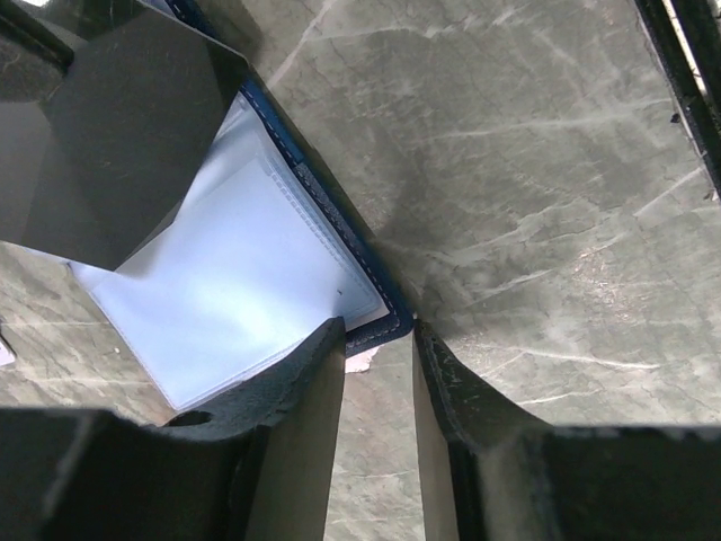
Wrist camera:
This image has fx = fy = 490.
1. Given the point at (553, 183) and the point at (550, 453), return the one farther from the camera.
The point at (553, 183)
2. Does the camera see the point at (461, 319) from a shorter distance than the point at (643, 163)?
No
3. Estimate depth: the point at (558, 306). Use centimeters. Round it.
13 centimeters
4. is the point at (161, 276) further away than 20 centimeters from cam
No
